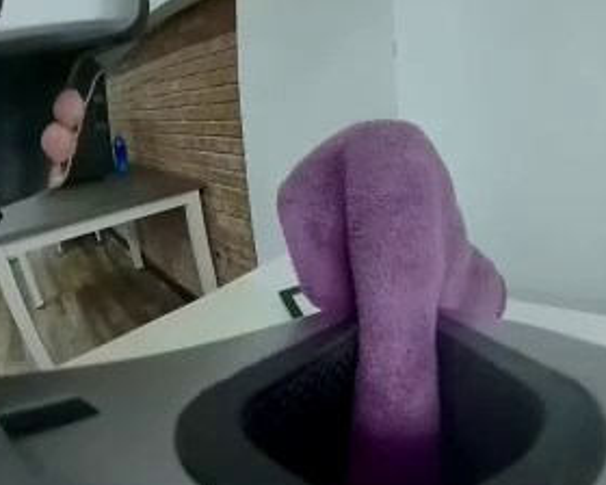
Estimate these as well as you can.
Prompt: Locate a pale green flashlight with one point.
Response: I don't see the pale green flashlight anywhere in the frame.

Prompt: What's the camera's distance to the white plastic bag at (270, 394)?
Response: I can't answer that: there isn't a white plastic bag in the photo.

Prompt: Do you have the cloth in sight? Yes or no?
Response: Yes

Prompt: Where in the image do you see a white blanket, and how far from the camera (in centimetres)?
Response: The camera can't see the white blanket from here.

